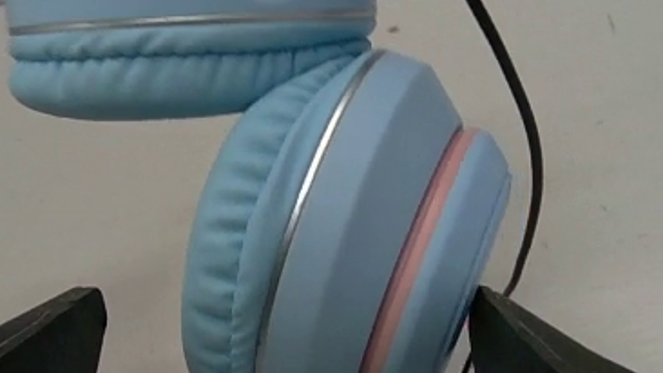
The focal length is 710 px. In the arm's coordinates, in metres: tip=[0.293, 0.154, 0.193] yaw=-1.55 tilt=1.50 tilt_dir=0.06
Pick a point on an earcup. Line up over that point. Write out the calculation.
Earcup: pixel (267, 154)
Spot straight below the gripper: (284, 308)
Gap right in the image ≈ 0.009 m (measured parallel to the ground, though from here the point appears left of the landing spot)
Gap up in the image ≈ 0.019 m
Image right, in the arm's axes = (cos(yaw), sin(yaw)) = (cos(-1.55), sin(-1.55)) = (0.021, -1.000)
Image up, in the arm's axes = (-sin(yaw), cos(yaw)) = (1.000, 0.021)
Move = gap right * image right + gap up * image up = 0.009 * (0.021, -1.000) + 0.019 * (1.000, 0.021) = (0.019, -0.009) m
New position = tip + move = (0.293, 0.154) + (0.019, -0.009) = (0.312, 0.145) m
Distance to move = sqrt(0.019^2 + (-0.009)^2) = 0.021 m
Lined up before moving (within 0.02 m)? 0.021 >= 0.02, so no
